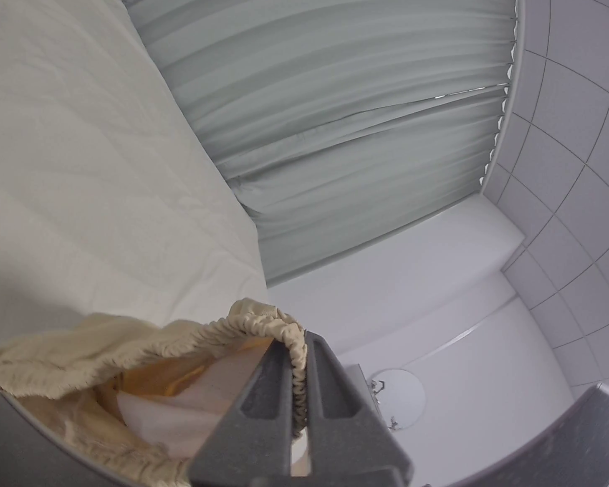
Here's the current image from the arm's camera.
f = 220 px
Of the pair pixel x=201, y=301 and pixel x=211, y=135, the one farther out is pixel x=211, y=135.
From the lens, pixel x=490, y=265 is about 185.1 cm away.
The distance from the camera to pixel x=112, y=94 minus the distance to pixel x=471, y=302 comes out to -176.9 cm.
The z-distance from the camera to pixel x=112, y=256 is 31.7 cm.
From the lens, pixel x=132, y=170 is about 43.9 cm away.
